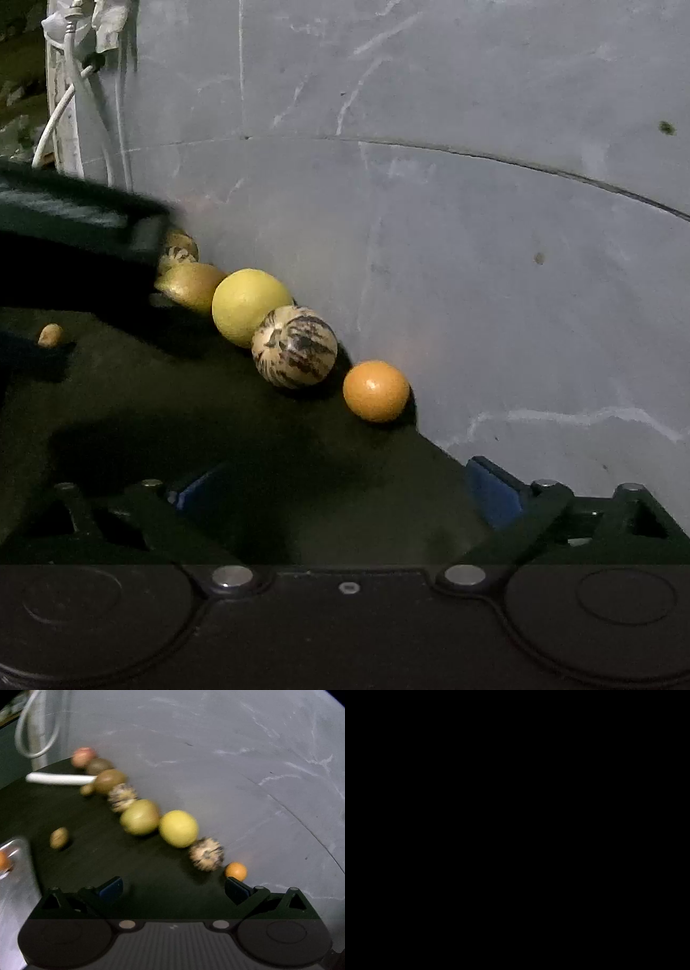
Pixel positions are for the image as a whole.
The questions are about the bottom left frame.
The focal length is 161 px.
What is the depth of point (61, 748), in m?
0.48
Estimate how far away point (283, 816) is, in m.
0.17
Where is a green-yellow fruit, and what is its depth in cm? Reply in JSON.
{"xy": [139, 817], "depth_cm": 22.2}
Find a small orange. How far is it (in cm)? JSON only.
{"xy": [236, 871], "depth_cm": 22.6}
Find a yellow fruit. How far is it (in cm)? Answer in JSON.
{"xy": [178, 828], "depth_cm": 22.6}
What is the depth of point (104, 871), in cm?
20.2
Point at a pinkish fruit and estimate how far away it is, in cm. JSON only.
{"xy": [83, 757], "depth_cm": 30.6}
